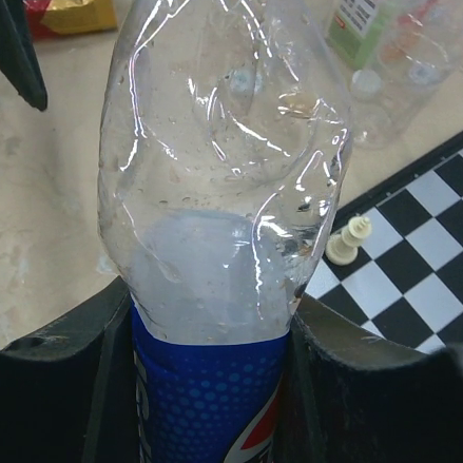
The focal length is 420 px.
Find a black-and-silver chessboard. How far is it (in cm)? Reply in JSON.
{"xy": [444, 273], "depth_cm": 33.9}
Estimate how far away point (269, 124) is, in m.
0.073
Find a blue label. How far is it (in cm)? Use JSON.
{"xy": [199, 393], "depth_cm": 8.5}
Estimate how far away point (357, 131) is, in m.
0.411
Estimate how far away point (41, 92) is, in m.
0.217
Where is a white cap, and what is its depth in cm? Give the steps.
Pixel: (366, 82)
Edges: (365, 70), (365, 99)
Size in pixels = 99 - 70 = 29 px
Real size ≈ 2.5 cm
Depth = focal length × real size / size in pixels = 420 × 2.5 / 29 = 36.2 cm
